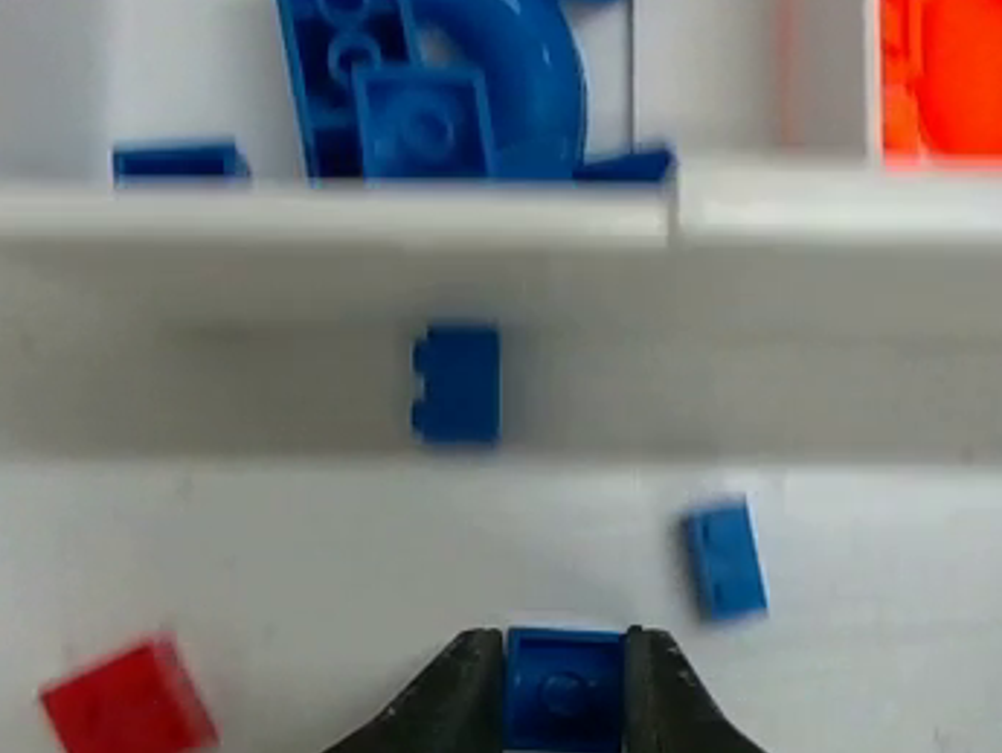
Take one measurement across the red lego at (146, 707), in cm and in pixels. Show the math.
True size ≈ 1.8 cm
Endpoints: (64, 745), (194, 686)
Size in pixels = √((194 - 64)² + (745 - 686)²) = 143 px
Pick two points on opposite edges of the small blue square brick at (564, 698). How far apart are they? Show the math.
True size ≈ 1.5 cm
Endpoints: (564, 632), (564, 751)
Size in pixels = 751 - 632 = 119 px
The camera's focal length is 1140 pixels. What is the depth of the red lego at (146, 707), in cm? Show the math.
Depth = focal length × true size / size in pixels = 1140 × 1.8 / 143 = 14.3 cm
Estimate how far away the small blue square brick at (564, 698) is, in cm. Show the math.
Depth = focal length × true size / size in pixels = 1140 × 1.5 / 119 = 14.4 cm
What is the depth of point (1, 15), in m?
0.131
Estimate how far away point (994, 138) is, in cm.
14.8
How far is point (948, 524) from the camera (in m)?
0.159
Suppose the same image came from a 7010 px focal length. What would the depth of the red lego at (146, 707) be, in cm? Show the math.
Depth = focal length × true size / size in pixels = 7010 × 1.8 / 143 = 88.2 cm
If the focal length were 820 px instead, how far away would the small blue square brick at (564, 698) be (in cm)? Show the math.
Depth = focal length × true size / size in pixels = 820 × 1.5 / 119 = 10.3 cm
